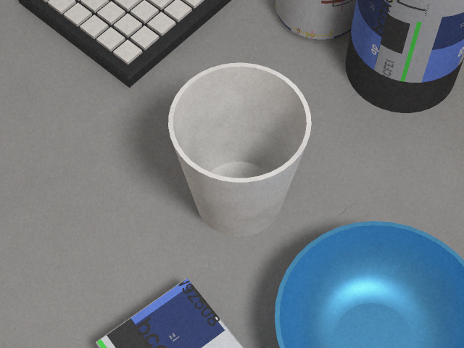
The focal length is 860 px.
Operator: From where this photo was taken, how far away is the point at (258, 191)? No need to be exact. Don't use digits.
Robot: five hundred thirty-five millimetres
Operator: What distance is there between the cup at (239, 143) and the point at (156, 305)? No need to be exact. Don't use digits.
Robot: one hundred thirty-five millimetres
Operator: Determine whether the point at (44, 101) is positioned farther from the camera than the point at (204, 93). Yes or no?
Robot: yes
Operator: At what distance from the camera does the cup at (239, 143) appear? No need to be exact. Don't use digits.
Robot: six hundred twenty-two millimetres
